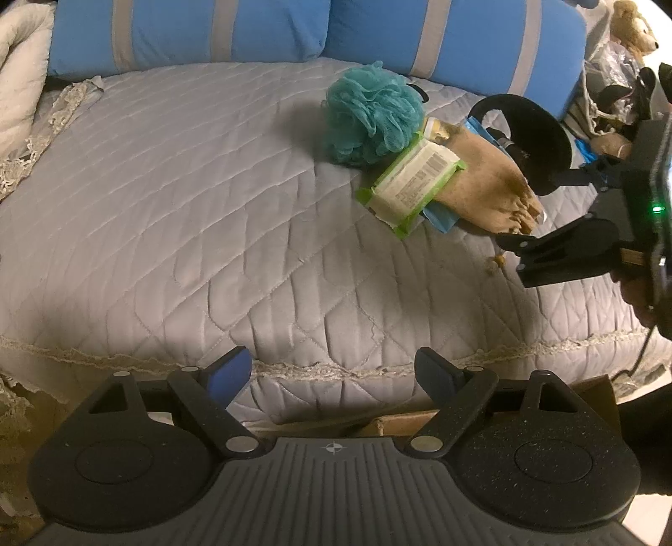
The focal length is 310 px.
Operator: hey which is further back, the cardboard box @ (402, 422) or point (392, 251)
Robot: point (392, 251)
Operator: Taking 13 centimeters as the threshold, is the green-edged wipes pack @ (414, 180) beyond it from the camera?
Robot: yep
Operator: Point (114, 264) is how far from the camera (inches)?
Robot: approximately 9.3 inches
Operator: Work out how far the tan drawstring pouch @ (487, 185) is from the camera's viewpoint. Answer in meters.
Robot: approximately 0.292 meters
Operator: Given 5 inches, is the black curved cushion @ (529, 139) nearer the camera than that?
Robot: nope
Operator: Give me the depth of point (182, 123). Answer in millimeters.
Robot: approximately 352 millimeters
